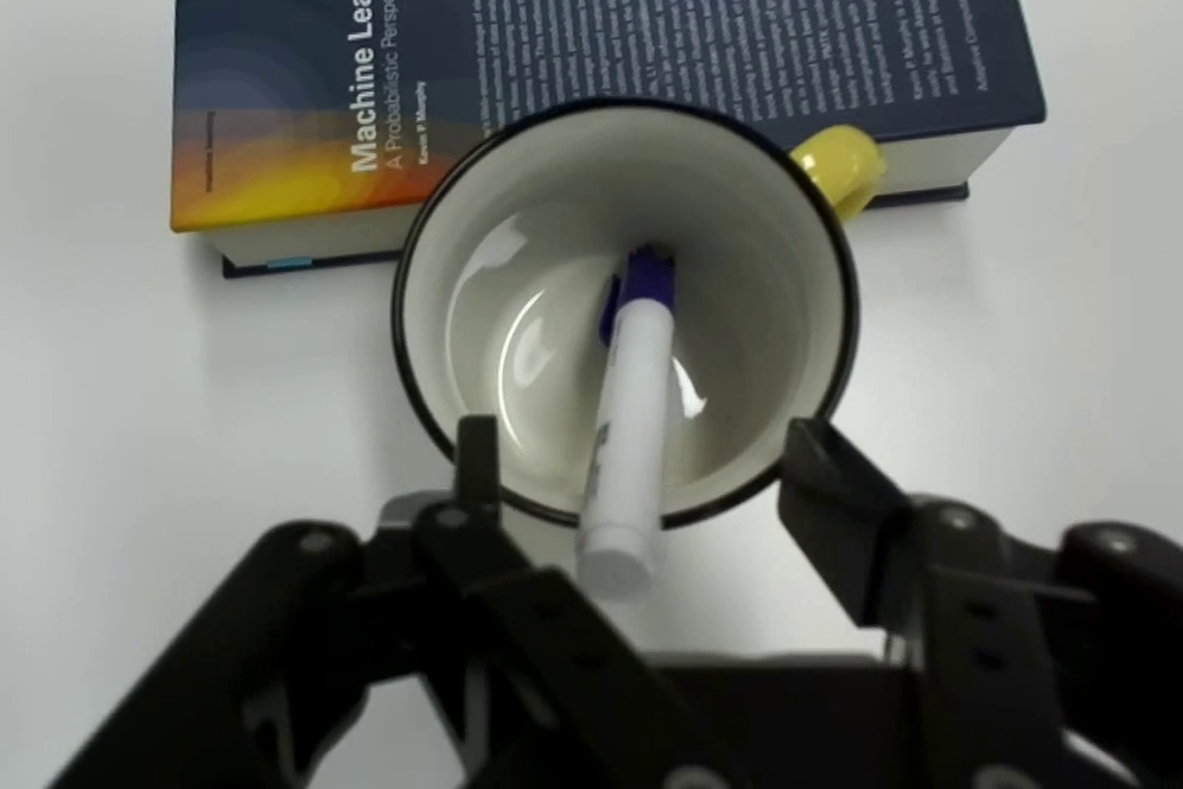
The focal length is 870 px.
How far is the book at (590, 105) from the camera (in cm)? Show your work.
Real size ≈ 23.9 cm
Opposite edges: (173, 105), (1044, 105)
Size in the image = 1044 - 173 = 871 px
Depth = focal length · real size / size in the image = 870 · 23.9 / 871 = 23.9 cm
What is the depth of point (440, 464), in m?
0.269
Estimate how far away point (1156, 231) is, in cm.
25.4
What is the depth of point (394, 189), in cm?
24.3
